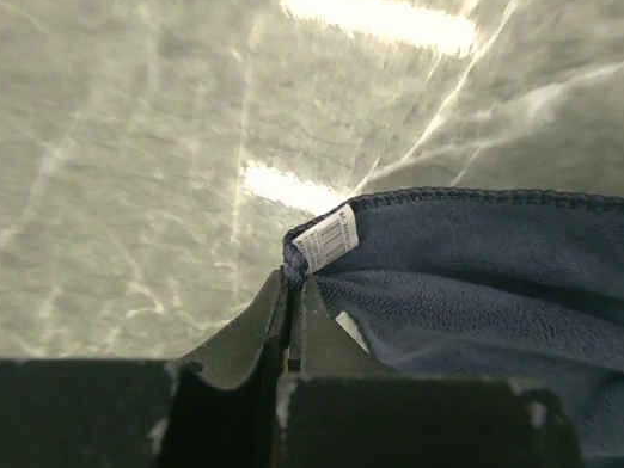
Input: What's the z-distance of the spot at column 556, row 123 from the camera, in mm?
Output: 163 mm
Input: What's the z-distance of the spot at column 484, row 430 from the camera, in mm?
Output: 31 mm
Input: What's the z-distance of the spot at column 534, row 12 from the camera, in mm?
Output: 157 mm
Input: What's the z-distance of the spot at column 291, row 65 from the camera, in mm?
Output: 187 mm
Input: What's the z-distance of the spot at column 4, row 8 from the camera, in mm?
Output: 223 mm
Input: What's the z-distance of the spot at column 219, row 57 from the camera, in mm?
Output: 196 mm
